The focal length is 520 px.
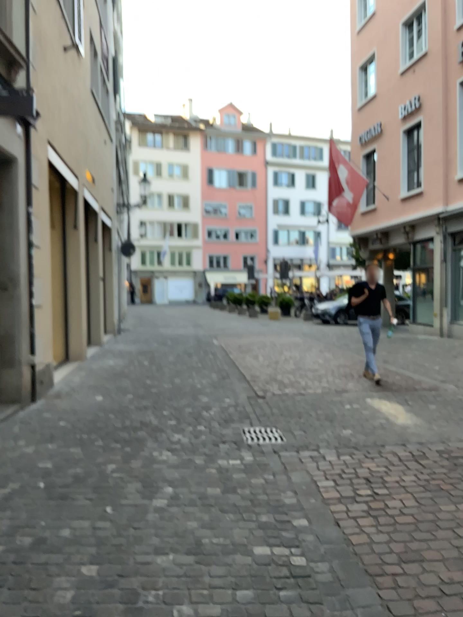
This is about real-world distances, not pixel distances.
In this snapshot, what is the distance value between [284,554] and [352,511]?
63 centimetres

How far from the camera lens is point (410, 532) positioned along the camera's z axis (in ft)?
8.91

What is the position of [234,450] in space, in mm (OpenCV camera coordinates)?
(27, 1172, 4062)

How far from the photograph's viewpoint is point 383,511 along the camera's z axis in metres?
2.98

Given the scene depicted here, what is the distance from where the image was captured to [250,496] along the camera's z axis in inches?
125

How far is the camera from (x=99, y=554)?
2479mm

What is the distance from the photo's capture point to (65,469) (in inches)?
140

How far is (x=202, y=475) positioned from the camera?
354 cm

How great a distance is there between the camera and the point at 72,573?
2307mm

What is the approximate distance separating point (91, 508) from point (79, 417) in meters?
2.06

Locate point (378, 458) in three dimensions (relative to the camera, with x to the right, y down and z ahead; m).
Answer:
(1.10, 1.16, 3.85)

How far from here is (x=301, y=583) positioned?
7.60 ft

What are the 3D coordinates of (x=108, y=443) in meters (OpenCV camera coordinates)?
(-0.98, 1.14, 4.16)

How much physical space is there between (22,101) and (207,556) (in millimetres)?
4013

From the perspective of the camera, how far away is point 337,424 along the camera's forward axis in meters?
4.73
